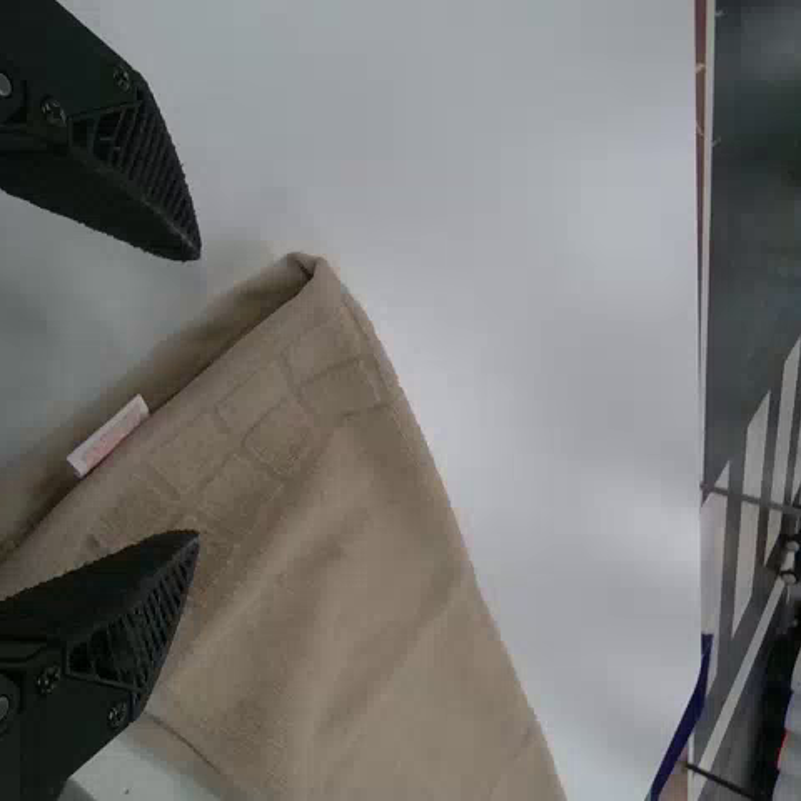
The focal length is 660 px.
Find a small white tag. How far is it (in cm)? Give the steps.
Location: (109, 436)
Edges: (73, 468), (146, 404)
Apparent span = √((146 − 73)² + (468 − 404)²) = 97 px
Real span ≈ 3.0 cm
Distance from the camera = focal length × real span / apparent span = 660 × 3.0 / 97 = 20.4 cm
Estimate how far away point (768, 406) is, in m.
4.967
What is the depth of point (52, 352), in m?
0.196
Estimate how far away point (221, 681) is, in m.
0.263
